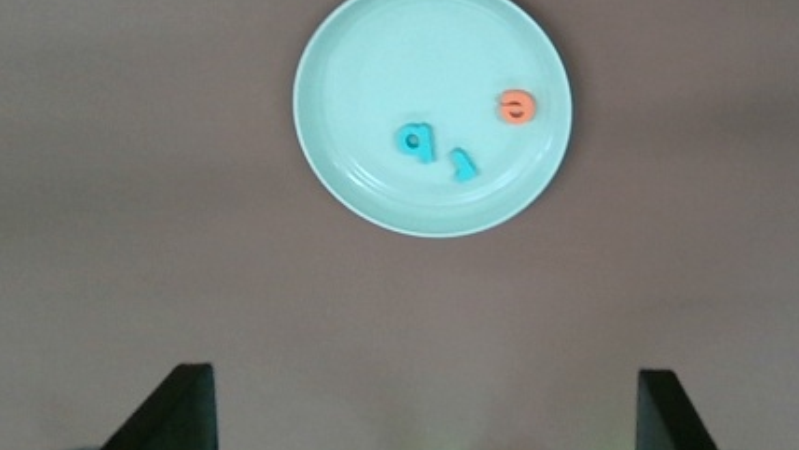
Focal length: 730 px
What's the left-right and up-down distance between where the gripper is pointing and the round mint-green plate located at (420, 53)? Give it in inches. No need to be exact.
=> Left 1 in, then up 3 in
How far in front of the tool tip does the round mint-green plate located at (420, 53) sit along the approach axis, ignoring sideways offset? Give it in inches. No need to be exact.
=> 14 in
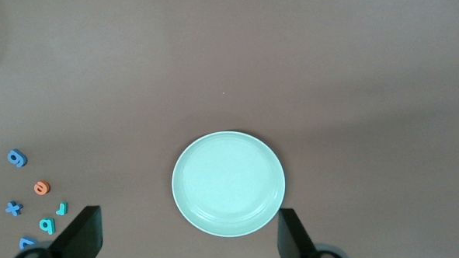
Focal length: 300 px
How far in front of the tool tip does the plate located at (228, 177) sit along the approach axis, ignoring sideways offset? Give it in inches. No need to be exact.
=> 15 in
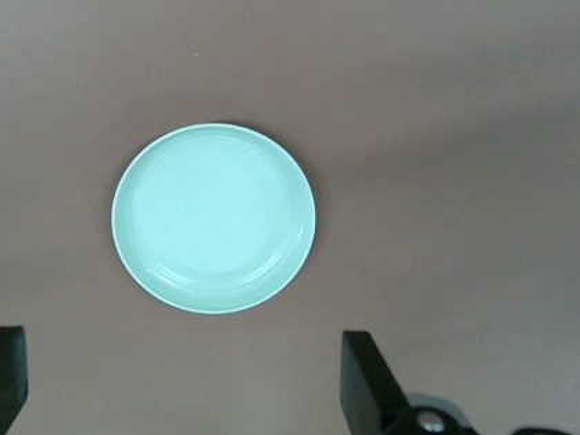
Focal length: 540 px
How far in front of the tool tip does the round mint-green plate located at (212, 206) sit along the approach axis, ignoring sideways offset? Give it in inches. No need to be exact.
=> 15 in
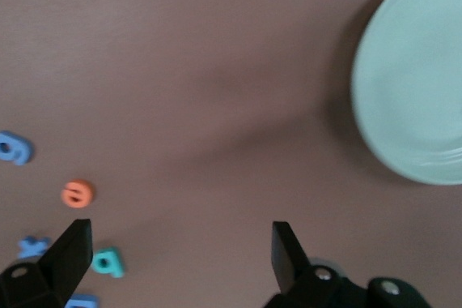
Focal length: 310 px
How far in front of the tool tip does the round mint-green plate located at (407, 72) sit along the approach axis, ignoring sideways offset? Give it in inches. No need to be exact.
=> 5 in
